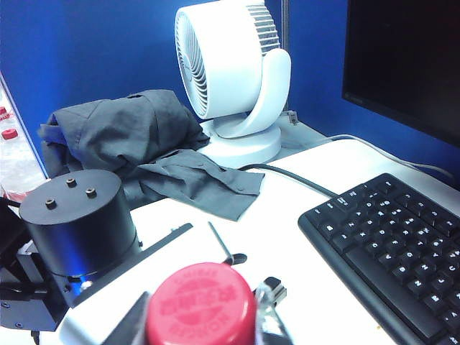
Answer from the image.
To make the centring error on the crumpled grey cloth at (136, 144) worse, should the camera be rotated left or right? -> right
Swinging the camera right or left: which one points it more at the crumpled grey cloth at (136, 144)? -> left
